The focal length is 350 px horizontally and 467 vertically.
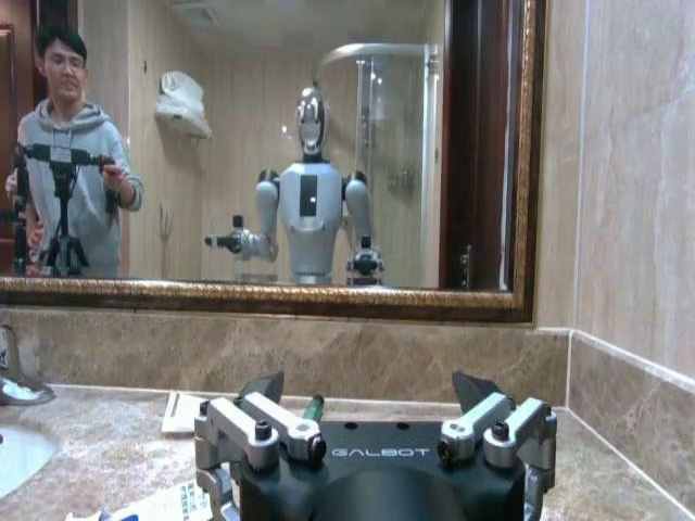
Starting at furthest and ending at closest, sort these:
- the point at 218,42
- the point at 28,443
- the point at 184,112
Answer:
the point at 218,42, the point at 184,112, the point at 28,443

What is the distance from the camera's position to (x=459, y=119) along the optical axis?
1675 mm

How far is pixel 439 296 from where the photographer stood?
27.95 inches

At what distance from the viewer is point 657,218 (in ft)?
1.760

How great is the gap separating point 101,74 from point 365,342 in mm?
2108

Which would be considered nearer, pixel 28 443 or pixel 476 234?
pixel 28 443

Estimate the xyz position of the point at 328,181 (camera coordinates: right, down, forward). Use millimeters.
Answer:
(-89, -271, 1485)

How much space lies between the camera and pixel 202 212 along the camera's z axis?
2.845 meters

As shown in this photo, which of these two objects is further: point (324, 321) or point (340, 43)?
point (340, 43)

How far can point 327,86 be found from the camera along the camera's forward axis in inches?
99.66

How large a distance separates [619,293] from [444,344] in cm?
30.9

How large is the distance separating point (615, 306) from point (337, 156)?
2.248 metres

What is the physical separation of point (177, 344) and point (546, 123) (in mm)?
839

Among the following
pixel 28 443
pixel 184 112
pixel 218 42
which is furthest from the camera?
pixel 218 42

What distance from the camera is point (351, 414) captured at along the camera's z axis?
683 millimetres

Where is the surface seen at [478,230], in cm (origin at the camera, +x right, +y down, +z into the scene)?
(57.5, -12.6, 158.2)

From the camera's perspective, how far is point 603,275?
2.129 feet

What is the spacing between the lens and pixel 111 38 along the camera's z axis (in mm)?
1977

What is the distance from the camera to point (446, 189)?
1.686m

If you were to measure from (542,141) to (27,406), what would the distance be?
3.548ft

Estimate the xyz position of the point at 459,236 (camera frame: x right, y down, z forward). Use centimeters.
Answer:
(52.5, -11.5, 168.8)

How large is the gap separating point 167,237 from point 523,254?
7.548 feet

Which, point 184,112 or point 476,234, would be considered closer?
point 476,234
